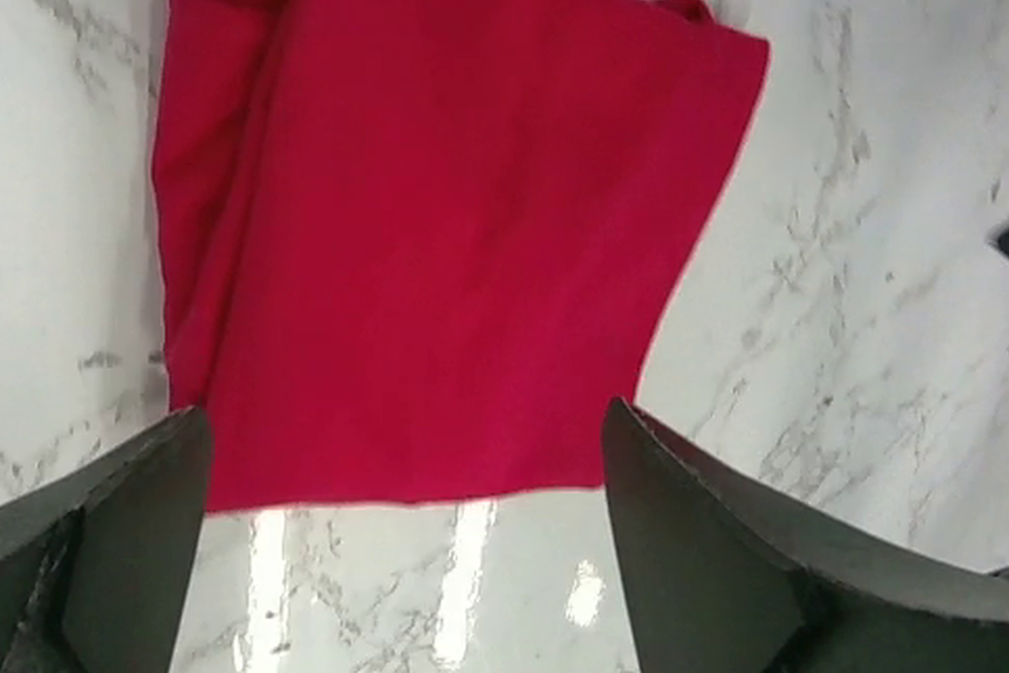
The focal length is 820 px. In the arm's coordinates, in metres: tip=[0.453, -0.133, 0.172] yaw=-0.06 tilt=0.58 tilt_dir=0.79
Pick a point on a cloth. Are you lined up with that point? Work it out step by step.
Cloth: at (443, 157)
Where the gripper would land: (241, 207)
Gap right in the image ~ 0.070 m
Gap up in the image ~ 0.008 m
Image right, in the arm's axes = (cos(yaw), sin(yaw)) = (cos(-0.06), sin(-0.06)) = (0.998, -0.060)
Image up, in the arm's axes = (-sin(yaw), cos(yaw)) = (0.060, 0.998)
Move = gap right * image right + gap up * image up = 0.070 * (0.998, -0.060) + 0.008 * (0.060, 0.998) = (0.070, 0.004) m
Target = tip + move = (0.453, -0.133) + (0.070, 0.004) = (0.523, -0.129) m
Distance to move = sqrt(0.070**2 + 0.004**2) = 0.070 m
Lined up (within 0.02 m)? 0.070 >= 0.02, so no
